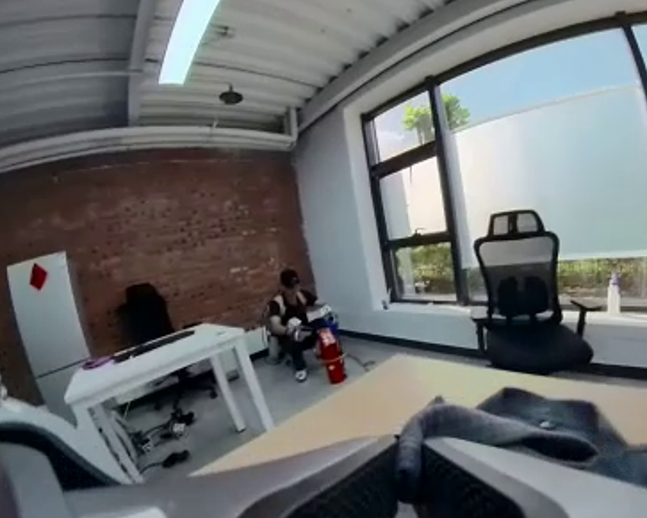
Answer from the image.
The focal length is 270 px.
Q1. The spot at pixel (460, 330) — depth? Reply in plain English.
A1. That's 1.91 meters.

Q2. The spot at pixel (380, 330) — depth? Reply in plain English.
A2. That's 2.70 meters.

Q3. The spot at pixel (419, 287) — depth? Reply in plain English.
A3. That's 2.61 meters.

